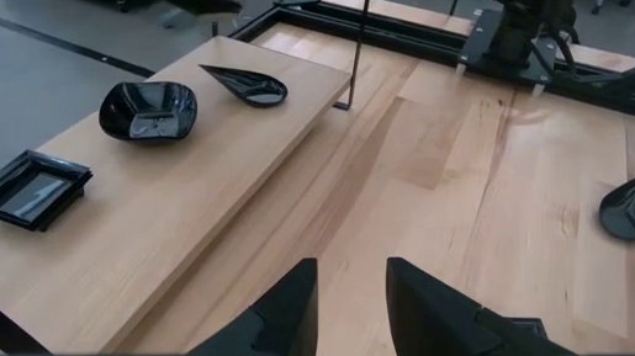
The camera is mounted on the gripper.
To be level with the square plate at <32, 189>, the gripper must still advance 7.6 inches.
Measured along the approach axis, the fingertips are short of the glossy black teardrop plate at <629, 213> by 10.3 inches.
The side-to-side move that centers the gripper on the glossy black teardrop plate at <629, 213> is 11.4 inches to the right.
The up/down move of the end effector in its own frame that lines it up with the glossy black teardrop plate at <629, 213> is 3.1 inches down.
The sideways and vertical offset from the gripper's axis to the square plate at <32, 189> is 9.1 inches to the left and 1.3 inches down.
